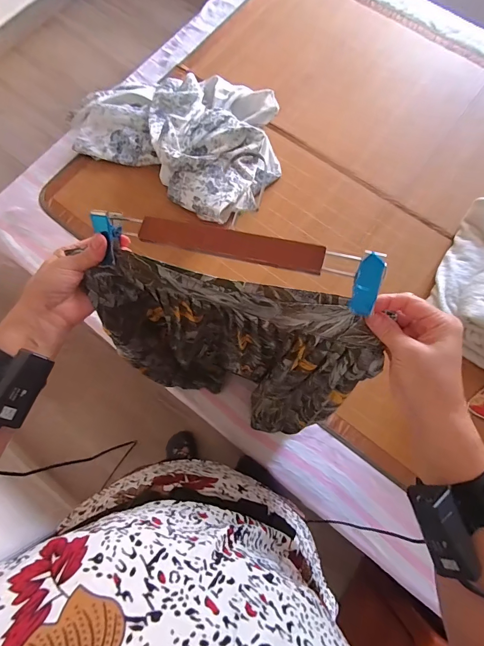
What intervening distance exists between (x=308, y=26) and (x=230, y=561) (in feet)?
5.478

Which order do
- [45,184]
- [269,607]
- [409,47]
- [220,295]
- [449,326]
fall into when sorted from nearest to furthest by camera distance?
[269,607] → [449,326] → [220,295] → [45,184] → [409,47]

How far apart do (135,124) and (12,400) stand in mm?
1127

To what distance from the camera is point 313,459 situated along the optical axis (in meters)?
0.916

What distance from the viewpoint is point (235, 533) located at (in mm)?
292

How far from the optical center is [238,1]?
1.329 m

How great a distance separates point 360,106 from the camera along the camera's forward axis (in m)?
1.183

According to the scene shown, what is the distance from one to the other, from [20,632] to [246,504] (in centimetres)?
24.6

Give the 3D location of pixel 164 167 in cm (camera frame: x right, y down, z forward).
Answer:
(-24.8, -49.8, 107.5)

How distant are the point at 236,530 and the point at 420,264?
1010 mm

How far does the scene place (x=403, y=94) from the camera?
1197 mm

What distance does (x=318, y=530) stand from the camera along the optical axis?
1.262 m

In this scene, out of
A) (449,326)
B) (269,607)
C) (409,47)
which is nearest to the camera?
(269,607)

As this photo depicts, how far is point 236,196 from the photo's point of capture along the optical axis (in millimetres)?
1028

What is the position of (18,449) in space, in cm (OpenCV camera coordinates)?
(-87.3, 49.2, 131.2)

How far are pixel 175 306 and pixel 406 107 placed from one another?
123.4cm

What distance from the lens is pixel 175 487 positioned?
0.388 meters

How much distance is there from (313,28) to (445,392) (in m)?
1.532

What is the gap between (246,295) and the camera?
36.6 cm

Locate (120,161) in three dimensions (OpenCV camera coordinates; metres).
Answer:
(-0.407, -0.537, 1.123)

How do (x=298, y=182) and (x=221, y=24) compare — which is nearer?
(x=298, y=182)

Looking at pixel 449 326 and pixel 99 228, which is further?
pixel 99 228
